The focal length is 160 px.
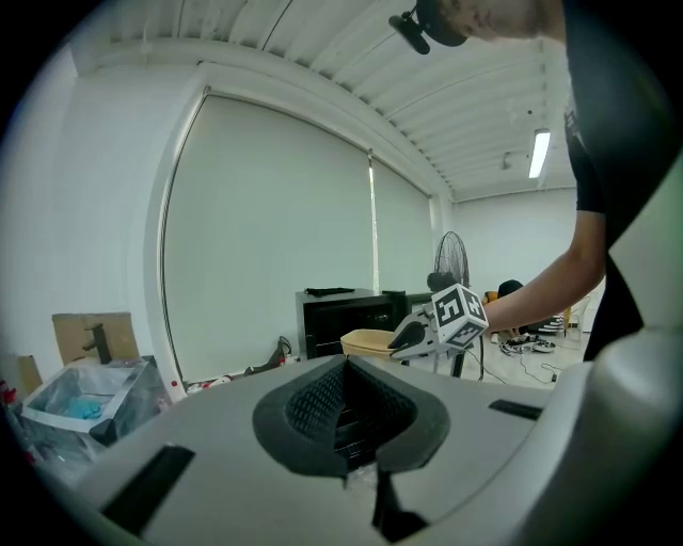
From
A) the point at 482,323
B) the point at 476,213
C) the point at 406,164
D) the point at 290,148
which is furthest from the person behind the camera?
the point at 476,213

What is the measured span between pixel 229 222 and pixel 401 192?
2.41m

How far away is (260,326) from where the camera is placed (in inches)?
41.72

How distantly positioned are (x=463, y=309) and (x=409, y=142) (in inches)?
112.81

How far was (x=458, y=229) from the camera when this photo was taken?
366.1 cm

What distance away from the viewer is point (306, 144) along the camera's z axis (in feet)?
4.21

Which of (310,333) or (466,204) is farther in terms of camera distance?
(466,204)

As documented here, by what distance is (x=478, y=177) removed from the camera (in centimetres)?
263.5

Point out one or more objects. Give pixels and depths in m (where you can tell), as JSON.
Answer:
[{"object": "container", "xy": [367, 342]}, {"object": "fridge", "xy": [343, 319], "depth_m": 0.692}]

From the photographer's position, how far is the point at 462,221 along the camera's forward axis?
11.723 feet

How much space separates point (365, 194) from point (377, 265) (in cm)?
85.4

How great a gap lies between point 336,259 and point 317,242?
250mm

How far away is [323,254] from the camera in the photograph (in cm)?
141.5

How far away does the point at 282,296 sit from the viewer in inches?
46.15

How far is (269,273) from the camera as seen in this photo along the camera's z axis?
3.640 feet

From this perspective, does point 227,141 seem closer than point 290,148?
Yes

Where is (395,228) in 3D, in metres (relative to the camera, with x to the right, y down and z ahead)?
(0.715, -0.634, 2.153)

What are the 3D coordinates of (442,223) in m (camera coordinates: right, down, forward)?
(2.059, -1.064, 3.002)
